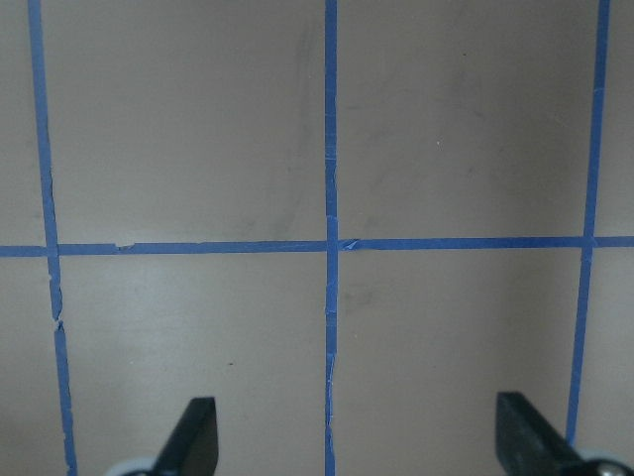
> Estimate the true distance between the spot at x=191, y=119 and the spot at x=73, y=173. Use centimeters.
My estimate is 11.0 cm.
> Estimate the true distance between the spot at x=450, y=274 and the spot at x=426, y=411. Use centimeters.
My estimate is 13.6 cm.
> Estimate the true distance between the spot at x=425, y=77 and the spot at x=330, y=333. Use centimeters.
My estimate is 24.1 cm.
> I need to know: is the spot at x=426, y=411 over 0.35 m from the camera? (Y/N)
Y
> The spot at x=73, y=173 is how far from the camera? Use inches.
It's about 15.3 in away.
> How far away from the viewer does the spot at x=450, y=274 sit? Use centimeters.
Estimated at 42.2 cm.
